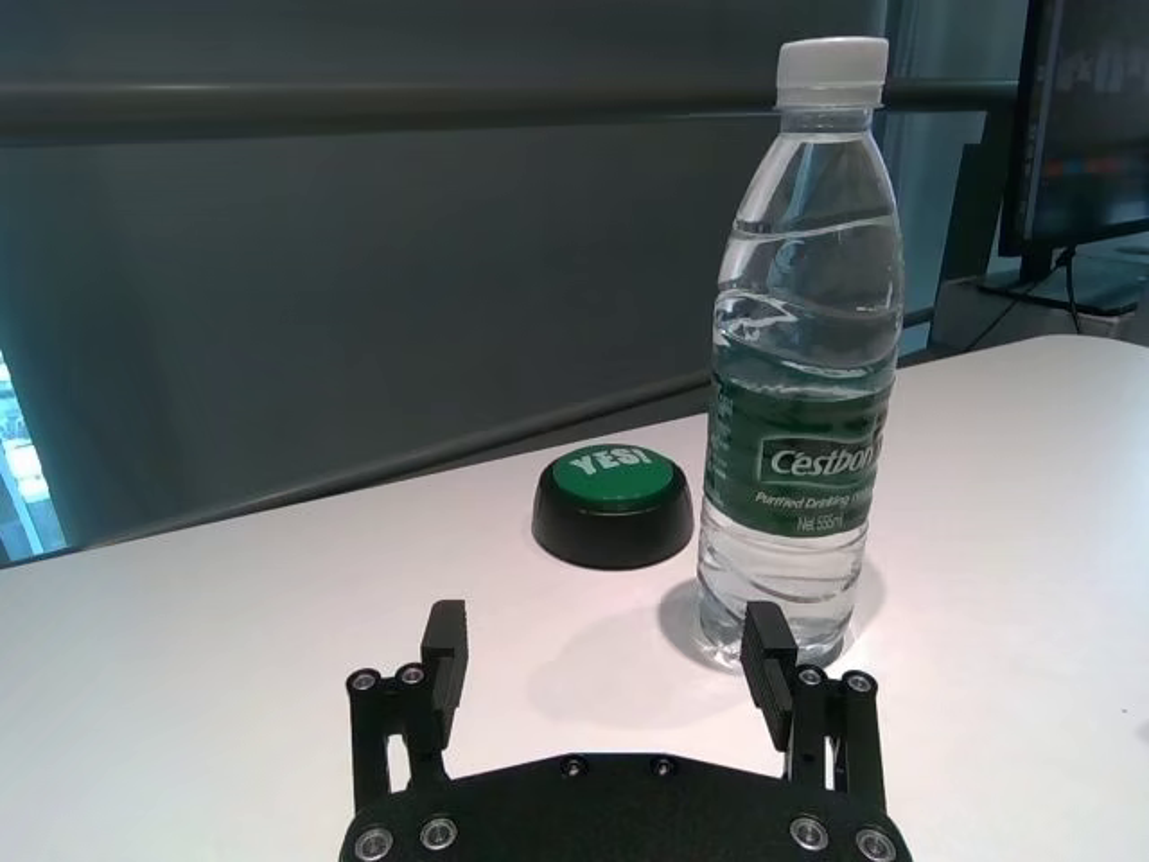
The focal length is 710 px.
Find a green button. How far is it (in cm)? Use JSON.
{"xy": [607, 476], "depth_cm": 36.0}
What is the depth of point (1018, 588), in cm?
32.4
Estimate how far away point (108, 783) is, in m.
0.240
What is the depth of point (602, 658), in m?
0.290
